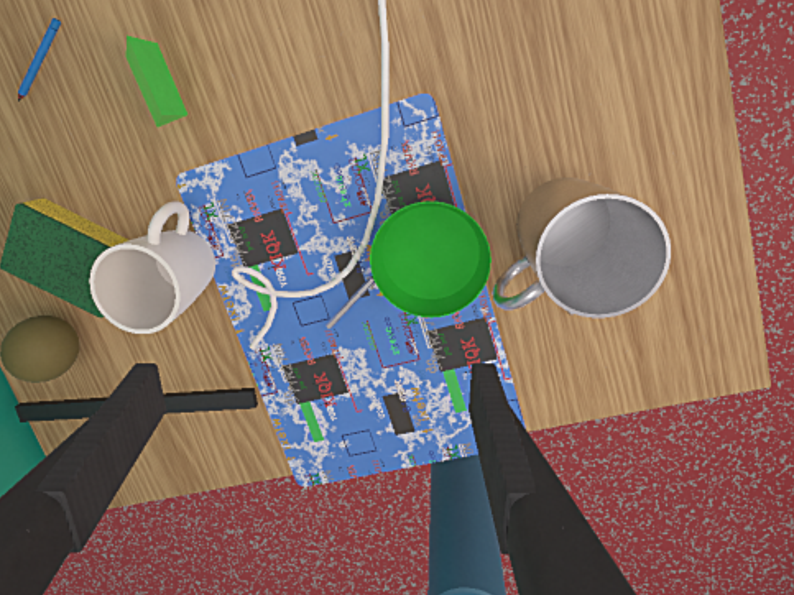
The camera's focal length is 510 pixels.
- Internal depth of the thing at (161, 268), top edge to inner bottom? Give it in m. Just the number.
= 0.084
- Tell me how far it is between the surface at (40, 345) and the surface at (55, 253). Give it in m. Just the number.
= 0.090
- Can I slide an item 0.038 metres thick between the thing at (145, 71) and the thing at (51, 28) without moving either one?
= Yes
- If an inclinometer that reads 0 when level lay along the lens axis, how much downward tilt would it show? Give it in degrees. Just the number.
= 69
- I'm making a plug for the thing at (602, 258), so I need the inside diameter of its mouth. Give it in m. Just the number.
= 0.082
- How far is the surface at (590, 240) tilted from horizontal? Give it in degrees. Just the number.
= 1
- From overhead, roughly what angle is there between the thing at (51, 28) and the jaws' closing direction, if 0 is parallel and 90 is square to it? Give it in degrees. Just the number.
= 53
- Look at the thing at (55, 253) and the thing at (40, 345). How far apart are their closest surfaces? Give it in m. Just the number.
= 0.030
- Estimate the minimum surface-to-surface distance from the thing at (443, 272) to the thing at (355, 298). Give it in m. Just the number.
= 0.014
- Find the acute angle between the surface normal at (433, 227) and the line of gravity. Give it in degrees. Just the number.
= 0
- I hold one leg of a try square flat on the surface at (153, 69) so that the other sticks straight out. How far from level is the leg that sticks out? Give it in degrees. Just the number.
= 0
